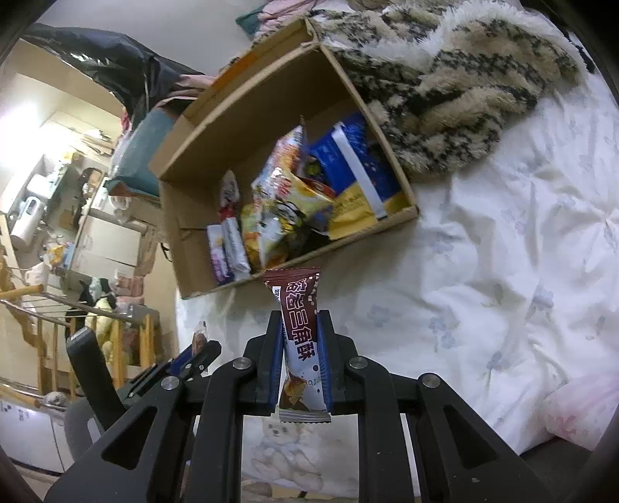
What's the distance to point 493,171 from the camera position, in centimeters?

16.4 centimeters

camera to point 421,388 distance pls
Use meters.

0.063 meters

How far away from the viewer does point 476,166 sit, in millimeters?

176 millimeters

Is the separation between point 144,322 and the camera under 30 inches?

No

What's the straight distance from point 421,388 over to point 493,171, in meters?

0.220 meters

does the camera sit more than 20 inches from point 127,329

Yes

